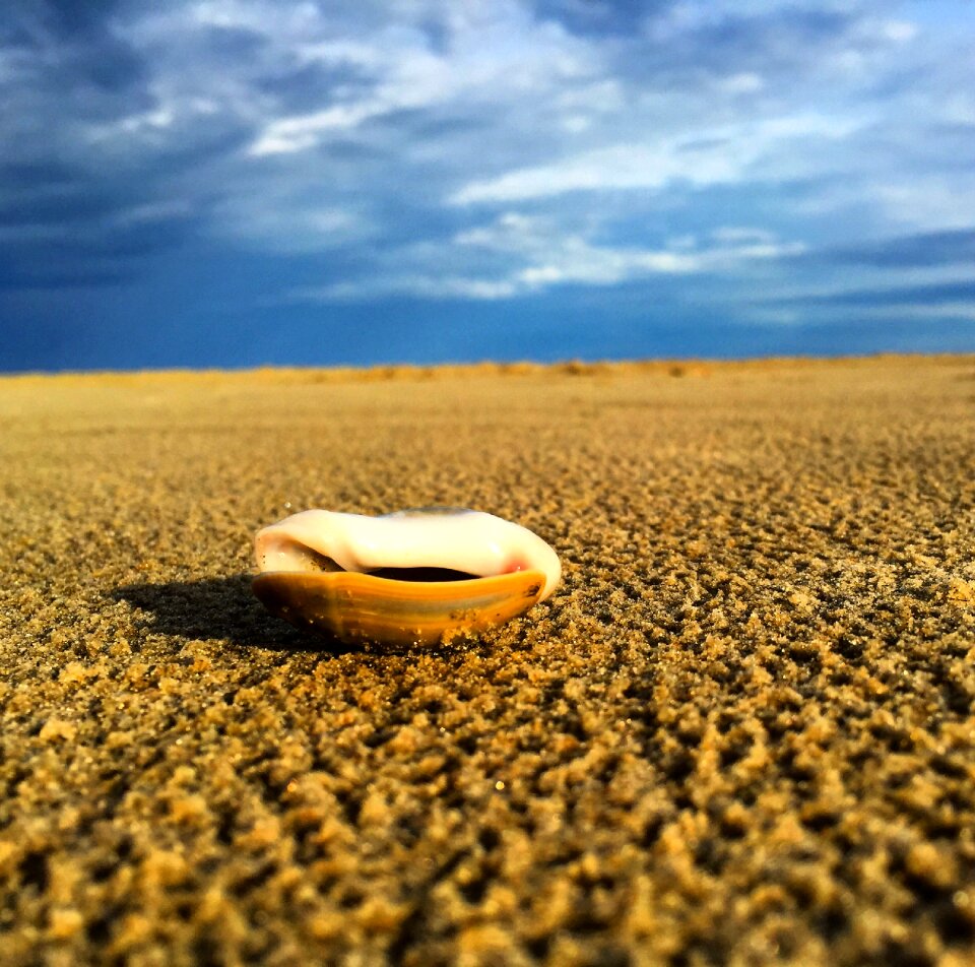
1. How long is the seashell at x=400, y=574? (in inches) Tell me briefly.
close to 1.0 inches
